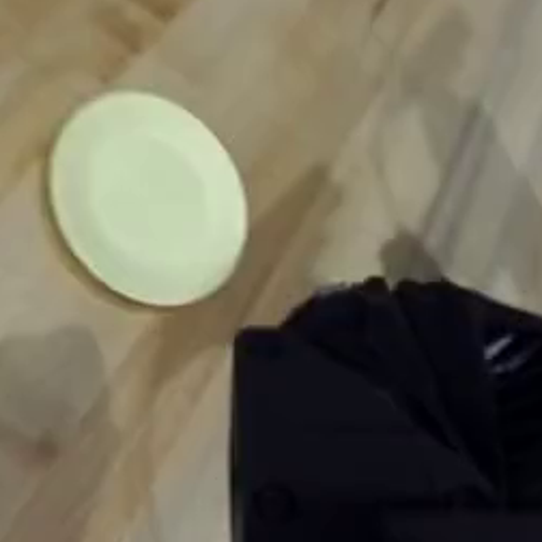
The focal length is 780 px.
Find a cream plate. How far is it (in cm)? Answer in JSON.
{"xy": [149, 196], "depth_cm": 40.4}
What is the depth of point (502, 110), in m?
0.64
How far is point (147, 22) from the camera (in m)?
0.45
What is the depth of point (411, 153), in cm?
55.0
